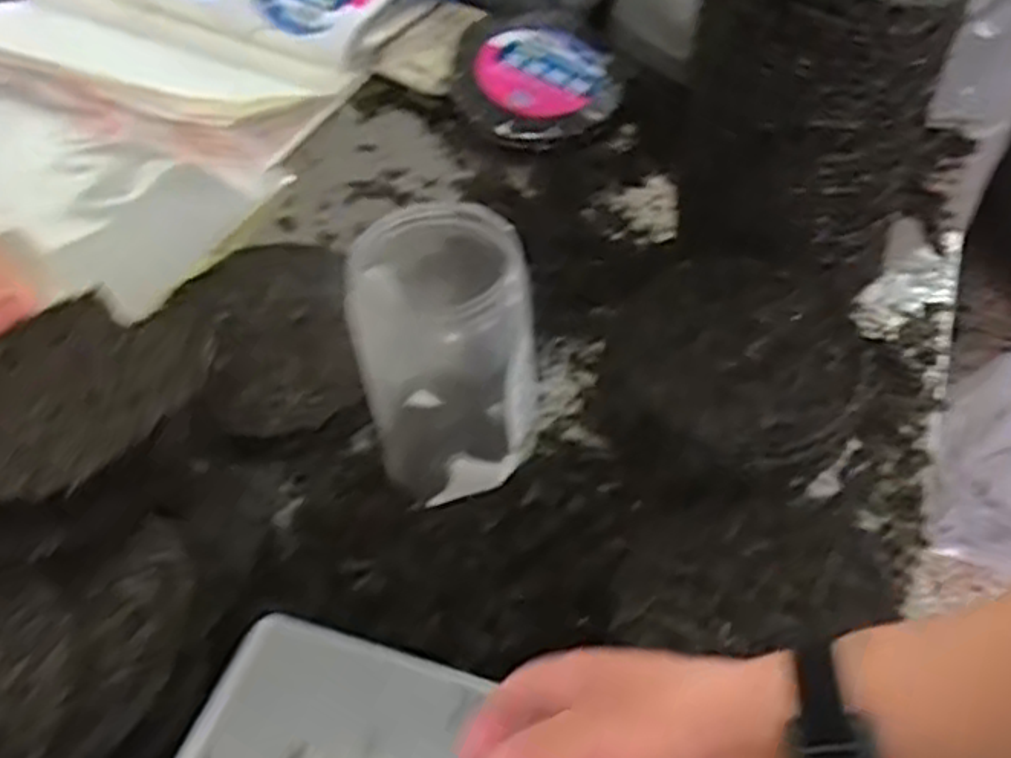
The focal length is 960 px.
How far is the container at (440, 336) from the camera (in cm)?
69.7
